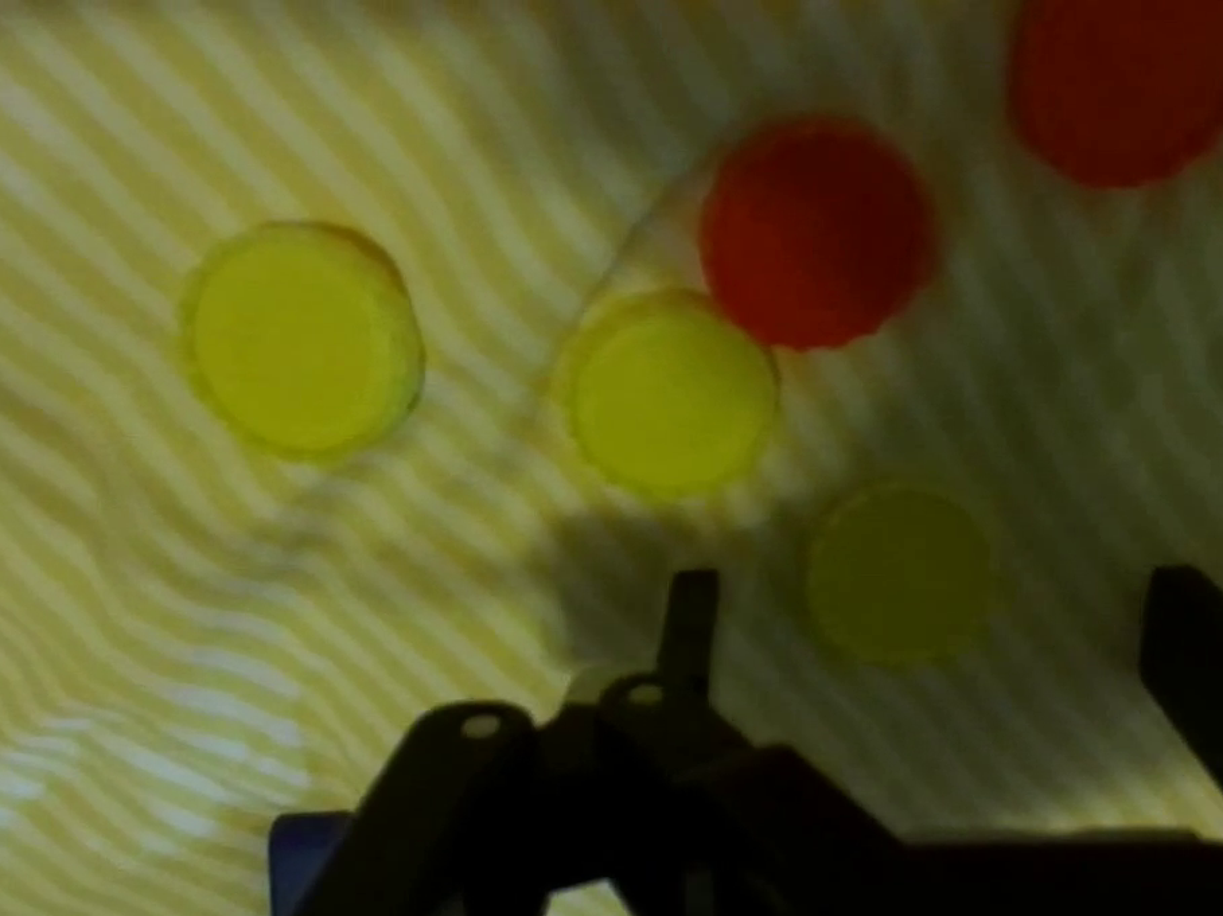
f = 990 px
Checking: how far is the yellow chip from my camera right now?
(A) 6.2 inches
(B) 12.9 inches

A

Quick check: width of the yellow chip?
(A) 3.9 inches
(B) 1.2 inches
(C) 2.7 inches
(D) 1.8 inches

B

